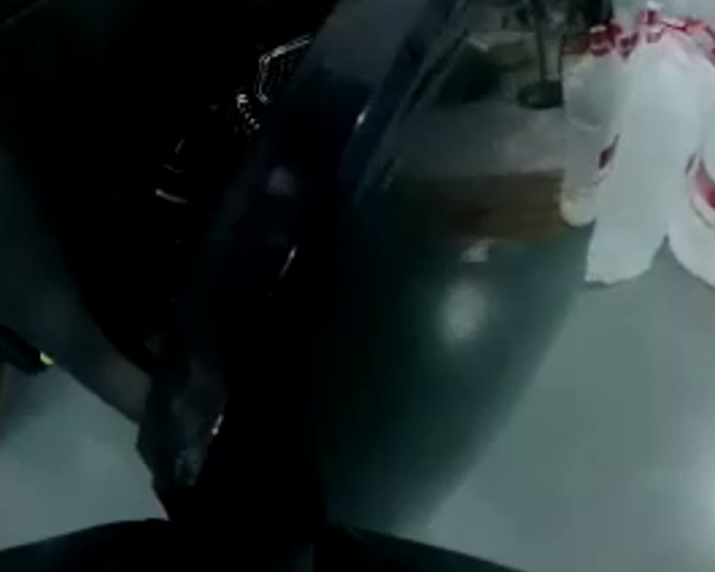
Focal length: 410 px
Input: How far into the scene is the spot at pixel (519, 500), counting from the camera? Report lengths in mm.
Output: The depth is 625 millimeters.
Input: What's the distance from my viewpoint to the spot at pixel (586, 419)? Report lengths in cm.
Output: 70.4 centimeters from the camera.
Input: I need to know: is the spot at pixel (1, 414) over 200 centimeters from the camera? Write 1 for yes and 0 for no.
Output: 0
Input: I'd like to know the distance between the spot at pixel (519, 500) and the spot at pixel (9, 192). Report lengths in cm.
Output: Estimated: 76.9 centimeters.
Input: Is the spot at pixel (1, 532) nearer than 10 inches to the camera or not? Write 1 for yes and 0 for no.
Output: 0
